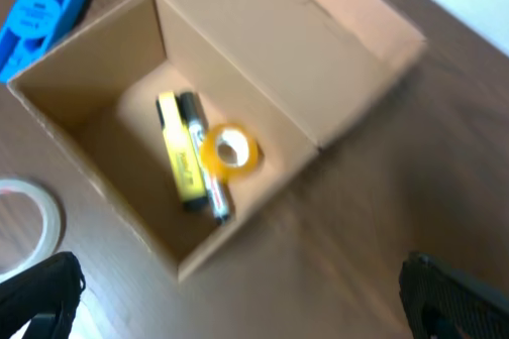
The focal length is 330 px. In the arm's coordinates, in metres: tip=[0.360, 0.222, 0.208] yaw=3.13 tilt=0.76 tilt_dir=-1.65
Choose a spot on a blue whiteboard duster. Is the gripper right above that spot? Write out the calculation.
Blue whiteboard duster: pixel (46, 8)
Spot straight below the gripper: (224, 272)
Error right in the picture ≈ -0.191 m
Error up in the picture ≈ 0.257 m
Picture right, in the arm's axes = (cos(yaw), sin(yaw)) = (cos(3.13), sin(3.13)) = (-1.000, 0.012)
Picture up, in the arm's axes = (-sin(yaw), cos(yaw)) = (-0.012, -1.000)
Move = error right · picture right + error up · picture up = -0.191 · (-1.000, 0.012) + 0.257 · (-0.012, -1.000) = (0.188, -0.259) m
Goal = tip + move = (0.360, 0.222) + (0.188, -0.259) = (0.548, -0.037) m
Distance to move = √(0.188² + (-0.259)²) = 0.320 m
Lined up (within 0.02 m)? 0.320 ≥ 0.02, so no
